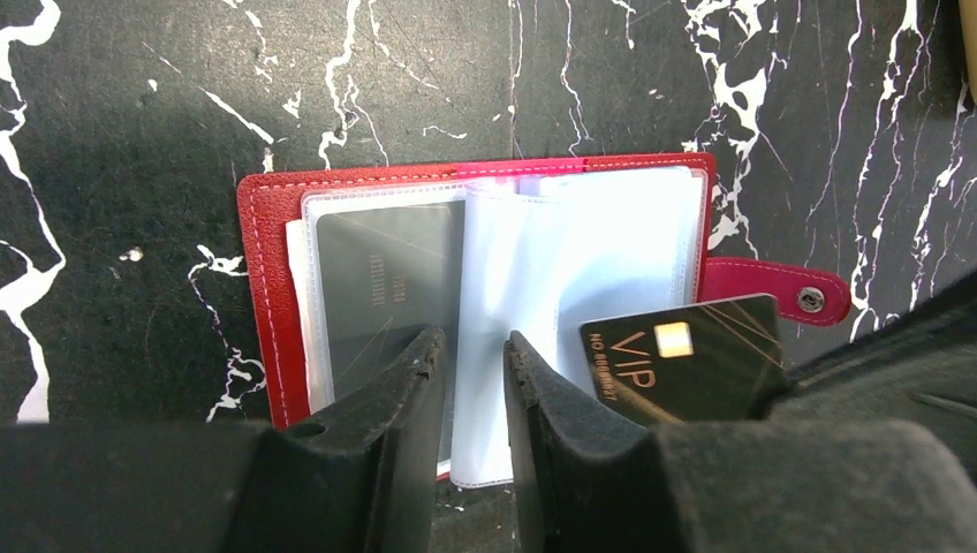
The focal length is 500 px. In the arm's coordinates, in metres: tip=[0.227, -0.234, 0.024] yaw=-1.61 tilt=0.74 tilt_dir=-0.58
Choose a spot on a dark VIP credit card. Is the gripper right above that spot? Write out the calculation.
Dark VIP credit card: at (687, 363)
Going straight down, the gripper lands at: (466, 336)
Error right in the image ~ 0.051 m
Error up in the image ~ -0.003 m
Image right, in the arm's axes = (cos(yaw), sin(yaw)) = (cos(-1.61), sin(-1.61)) = (-0.039, -0.999)
Image up, in the arm's axes = (-sin(yaw), cos(yaw)) = (0.999, -0.039)
Move = error right * image right + error up * image up = 0.051 * (-0.039, -0.999) + (-0.003) * (0.999, -0.039) = (-0.005, -0.051) m
Goal = tip + move = (0.227, -0.234) + (-0.005, -0.051) = (0.222, -0.285) m
Distance to move = sqrt((-0.005)**2 + (-0.051)**2) = 0.051 m
Lined up (within 0.02 m)? 0.051 >= 0.02, so no
